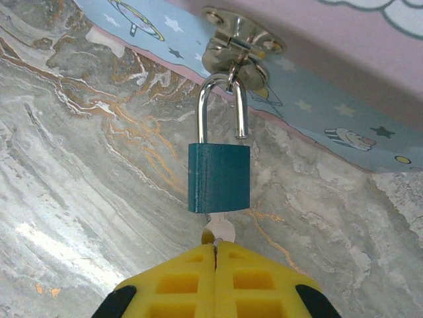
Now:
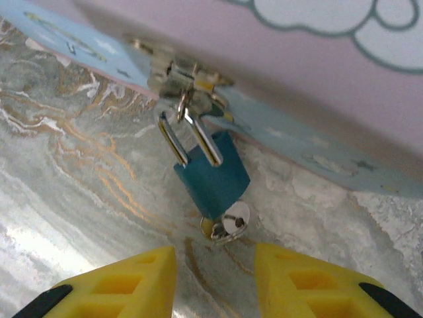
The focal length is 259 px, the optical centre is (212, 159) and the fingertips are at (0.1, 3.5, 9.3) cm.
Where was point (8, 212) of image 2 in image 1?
[64, 183]
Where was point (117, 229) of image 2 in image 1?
[159, 202]
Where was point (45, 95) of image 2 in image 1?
[100, 82]
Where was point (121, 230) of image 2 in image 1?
[163, 203]
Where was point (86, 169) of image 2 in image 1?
[134, 148]
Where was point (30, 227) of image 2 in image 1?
[82, 197]
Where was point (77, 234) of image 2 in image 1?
[123, 205]
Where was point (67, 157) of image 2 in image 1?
[117, 137]
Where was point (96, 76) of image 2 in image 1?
[145, 66]
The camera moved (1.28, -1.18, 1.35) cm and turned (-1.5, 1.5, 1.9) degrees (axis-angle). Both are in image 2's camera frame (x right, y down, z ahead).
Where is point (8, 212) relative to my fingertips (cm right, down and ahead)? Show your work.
Match in image 1: (64, 183)
Lens distortion: small
Without the rotation = (64, 183) rotated by (1.5, -1.5, -1.9) degrees = (56, 182)
Parallax in x = 56 - 8 = 48 px
Pixels from centre = 56 - 212 = -156 px
Depth = (focal length · move right - pixels from centre · move ahead) / parallax = (259 · 1.28 - (-156) · 1.35) / 48 = (331.52 - (-210.6)) / 48 = 542.12 / 48 = 11.3 cm
Right of the camera = (x - centre x) · depth / focal length = (8 - 212) · 11.3 / 259 = -8.9 cm
Down from the camera = (y - centre y) · depth / focal length = (212 - 159) · 11.3 / 259 = 2.3 cm
Offset = (right, down, depth) - fingertips = (-8.9, 2.3, 11.3) - (0.1, 3.5, 9.3) = (-9.0, -1.2, 2.0) cm
Between the fingers? no
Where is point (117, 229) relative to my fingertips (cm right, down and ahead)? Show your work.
Match in image 1: (159, 202)
Lens distortion: small
Without the rotation = (159, 202) rotated by (1.5, -1.5, -1.9) degrees = (153, 197)
Parallax in x = 153 - 117 = 36 px
Pixels from centre = 153 - 212 = -59 px
Depth = (focal length · move right - pixels from centre · move ahead) / parallax = (259 · 1.28 - (-59) · 1.35) / 36 = (331.52 - (-79.65)) / 36 = 411.17 / 36 = 11.4 cm
Right of the camera = (x - centre x) · depth / focal length = (117 - 212) · 11.4 / 259 = -4.2 cm
Down from the camera = (y - centre y) · depth / focal length = (229 - 159) · 11.4 / 259 = 3.1 cm
Offset = (right, down, depth) - fingertips = (-4.2, 3.1, 11.4) - (0.1, 3.5, 9.3) = (-4.3, -0.4, 2.1) cm
Between the fingers? no
